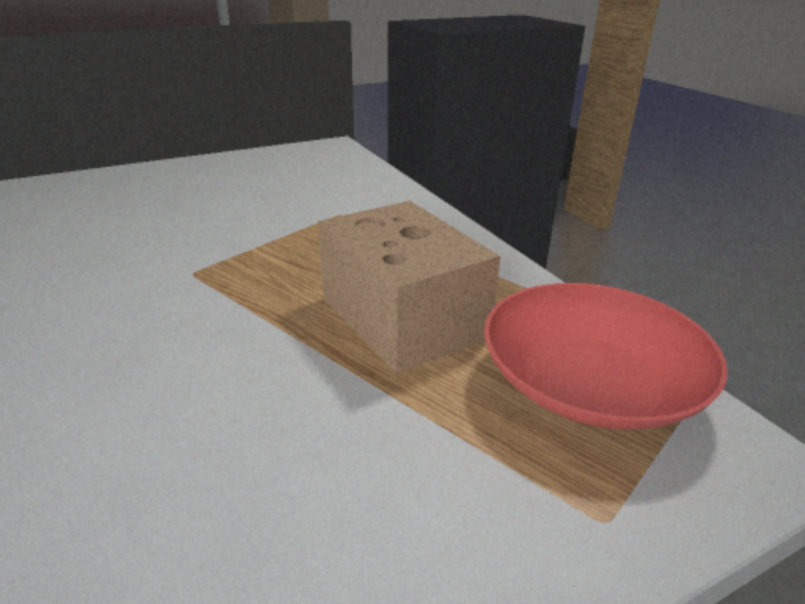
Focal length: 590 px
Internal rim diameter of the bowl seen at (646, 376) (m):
0.160
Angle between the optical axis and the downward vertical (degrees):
58
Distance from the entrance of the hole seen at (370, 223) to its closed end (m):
0.003
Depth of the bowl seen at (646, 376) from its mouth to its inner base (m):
0.033
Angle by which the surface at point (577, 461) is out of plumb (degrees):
90
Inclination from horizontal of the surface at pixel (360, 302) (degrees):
90
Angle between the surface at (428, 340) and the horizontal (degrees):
90
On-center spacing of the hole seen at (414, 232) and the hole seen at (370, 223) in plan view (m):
0.041
